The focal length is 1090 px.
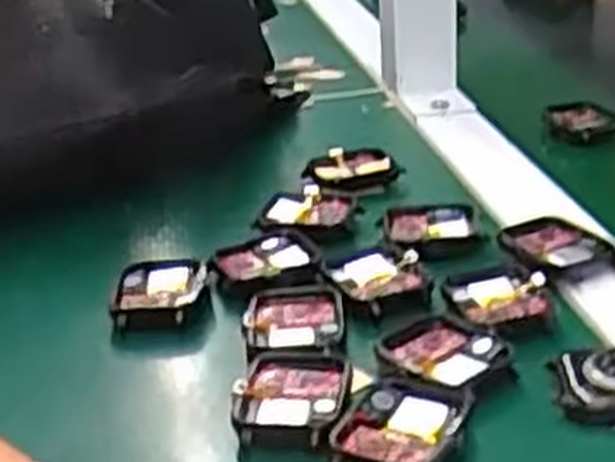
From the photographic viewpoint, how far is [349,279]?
1.462 ft

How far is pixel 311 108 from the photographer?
67.2cm

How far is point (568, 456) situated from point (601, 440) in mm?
16

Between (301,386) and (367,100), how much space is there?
326 mm

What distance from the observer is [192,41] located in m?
0.659

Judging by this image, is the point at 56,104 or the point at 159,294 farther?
the point at 56,104

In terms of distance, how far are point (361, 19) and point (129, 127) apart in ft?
2.156

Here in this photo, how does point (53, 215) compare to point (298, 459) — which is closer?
point (298, 459)

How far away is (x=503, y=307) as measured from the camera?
1.361 ft

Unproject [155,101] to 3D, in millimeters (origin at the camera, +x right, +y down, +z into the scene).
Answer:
(-72, -61, 517)

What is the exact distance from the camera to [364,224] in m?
0.497

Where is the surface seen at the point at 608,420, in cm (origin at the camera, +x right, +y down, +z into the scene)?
(9.9, 6.2, 35.9)

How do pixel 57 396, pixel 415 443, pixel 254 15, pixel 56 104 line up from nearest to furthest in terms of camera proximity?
pixel 415 443 < pixel 57 396 < pixel 56 104 < pixel 254 15

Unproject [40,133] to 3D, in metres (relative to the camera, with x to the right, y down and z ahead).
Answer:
(-0.122, -0.045, 0.501)

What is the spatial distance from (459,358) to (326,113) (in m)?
0.306

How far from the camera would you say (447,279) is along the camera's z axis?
1.437 feet

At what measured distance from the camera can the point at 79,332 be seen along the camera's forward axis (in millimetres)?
445

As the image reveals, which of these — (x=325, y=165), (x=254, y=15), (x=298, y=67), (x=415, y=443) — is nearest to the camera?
(x=415, y=443)

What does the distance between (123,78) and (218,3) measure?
0.129 m

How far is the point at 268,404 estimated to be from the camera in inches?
14.65

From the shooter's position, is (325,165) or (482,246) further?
(325,165)

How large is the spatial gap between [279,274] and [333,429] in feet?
0.370

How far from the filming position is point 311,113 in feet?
2.192
